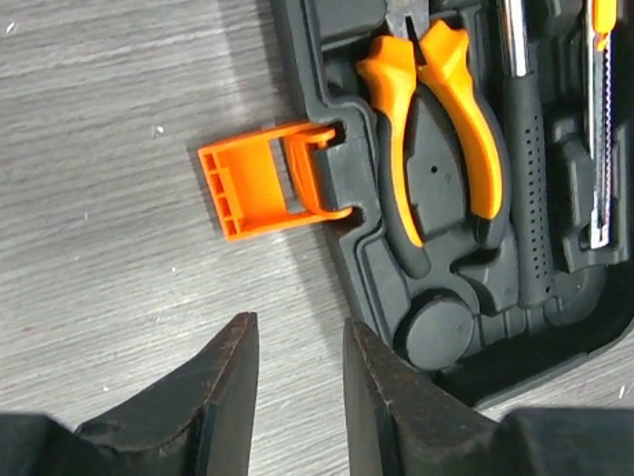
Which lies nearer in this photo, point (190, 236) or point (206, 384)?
point (206, 384)

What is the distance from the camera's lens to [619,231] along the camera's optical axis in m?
0.248

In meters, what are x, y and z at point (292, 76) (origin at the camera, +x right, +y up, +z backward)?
(-0.008, 0.052, -0.176)

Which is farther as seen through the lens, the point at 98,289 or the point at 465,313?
the point at 465,313

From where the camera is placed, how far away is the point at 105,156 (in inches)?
7.41

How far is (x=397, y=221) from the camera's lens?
204 millimetres

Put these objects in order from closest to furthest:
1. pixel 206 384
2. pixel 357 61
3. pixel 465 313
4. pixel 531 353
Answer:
pixel 206 384, pixel 357 61, pixel 465 313, pixel 531 353

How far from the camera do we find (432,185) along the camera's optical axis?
0.214m

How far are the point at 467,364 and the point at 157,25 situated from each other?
7.86 inches

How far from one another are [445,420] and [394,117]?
5.34 inches

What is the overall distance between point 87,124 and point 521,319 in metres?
0.216

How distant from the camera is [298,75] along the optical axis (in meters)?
0.172

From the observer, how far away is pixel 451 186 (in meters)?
0.218

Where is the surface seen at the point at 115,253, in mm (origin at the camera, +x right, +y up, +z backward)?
(-75, -6, -198)

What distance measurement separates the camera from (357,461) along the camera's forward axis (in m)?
0.102

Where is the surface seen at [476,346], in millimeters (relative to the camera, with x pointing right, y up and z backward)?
(78, -54, -266)

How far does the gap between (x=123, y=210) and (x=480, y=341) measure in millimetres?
178

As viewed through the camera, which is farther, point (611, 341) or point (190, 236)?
point (611, 341)

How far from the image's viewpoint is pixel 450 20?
20.2cm

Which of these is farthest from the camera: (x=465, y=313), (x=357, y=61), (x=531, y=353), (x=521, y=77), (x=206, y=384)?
(x=531, y=353)

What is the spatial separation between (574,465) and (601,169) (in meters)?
0.235

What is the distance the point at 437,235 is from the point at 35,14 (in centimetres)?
16.4

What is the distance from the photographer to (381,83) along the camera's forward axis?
191 mm
